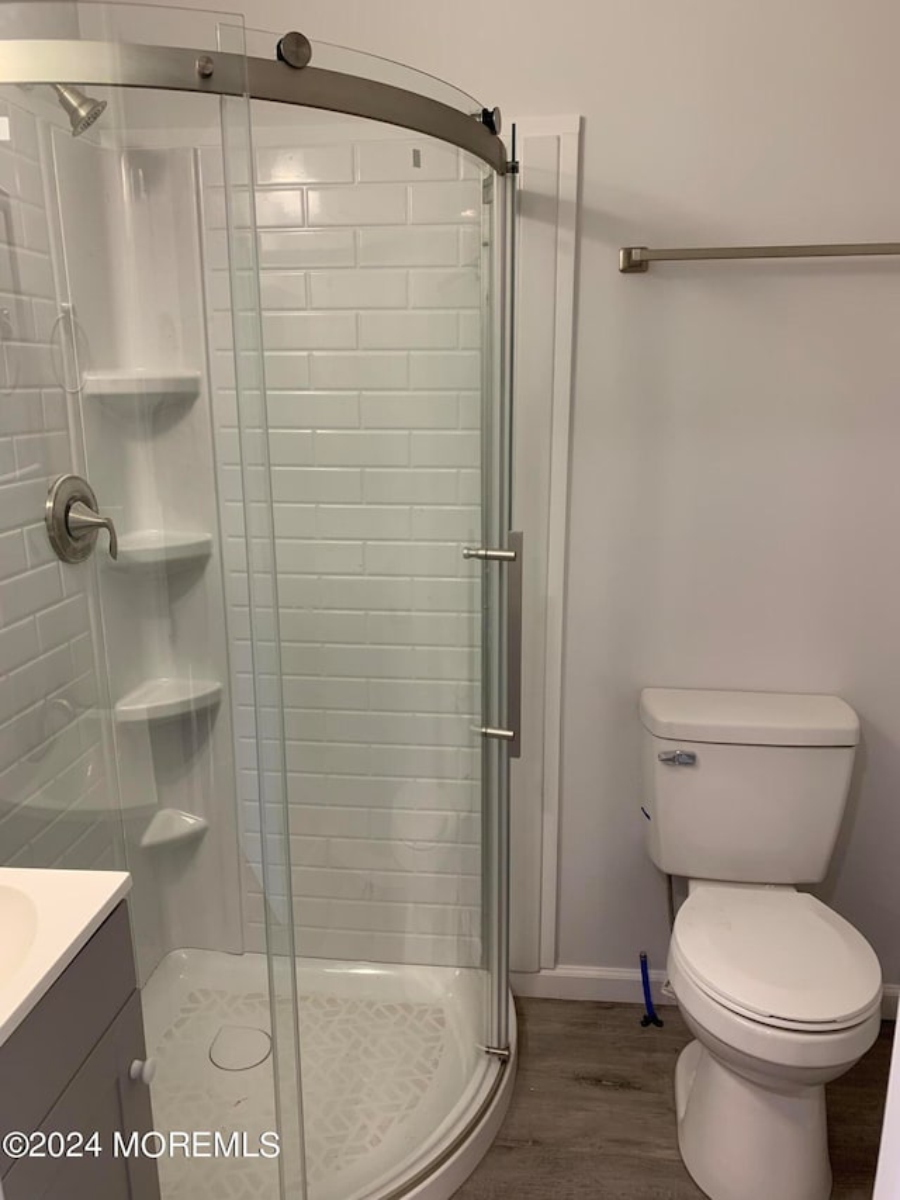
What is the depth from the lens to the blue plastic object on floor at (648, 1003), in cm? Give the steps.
Edge pixels: (645, 952), (647, 1027)
Actual span parallel to the image plane ≈ 17.3 cm
Apparent span = √((647 − 645)² + (1027 − 952)²) = 75 px
Focal length ≈ 920 px
Distance = focal length × actual span ÷ apparent span = 920 × 17.3 ÷ 75 = 212.2 cm
